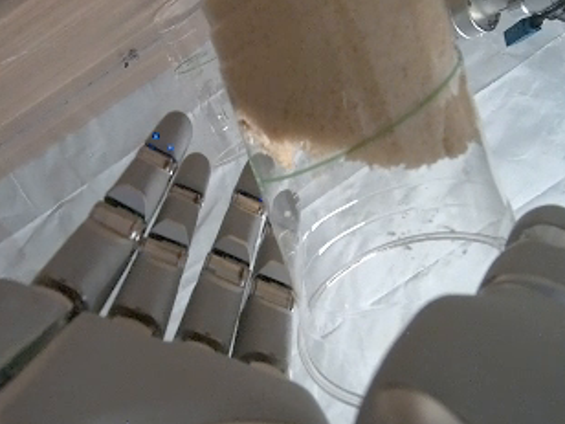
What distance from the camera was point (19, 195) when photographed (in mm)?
652

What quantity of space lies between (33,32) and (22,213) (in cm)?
55.8

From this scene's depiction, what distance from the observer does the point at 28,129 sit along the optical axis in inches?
16.69

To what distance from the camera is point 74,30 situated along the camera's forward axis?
25.0 centimetres

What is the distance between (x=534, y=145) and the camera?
0.878m

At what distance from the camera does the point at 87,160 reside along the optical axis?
671 millimetres

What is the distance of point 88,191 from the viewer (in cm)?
68.1

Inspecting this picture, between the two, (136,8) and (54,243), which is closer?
(136,8)

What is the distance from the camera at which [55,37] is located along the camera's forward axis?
240 millimetres

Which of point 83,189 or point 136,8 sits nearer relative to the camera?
point 136,8

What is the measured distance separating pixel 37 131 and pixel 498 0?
0.464 m

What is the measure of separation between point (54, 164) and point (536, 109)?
2.927 ft

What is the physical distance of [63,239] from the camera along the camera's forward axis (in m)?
0.683

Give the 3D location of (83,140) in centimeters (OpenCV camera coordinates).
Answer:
(-34.1, -11.2, 66.4)

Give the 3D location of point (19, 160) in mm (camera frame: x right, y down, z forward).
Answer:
(-400, -72, 576)

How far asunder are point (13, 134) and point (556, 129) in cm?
93.9

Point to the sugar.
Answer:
(345, 48)
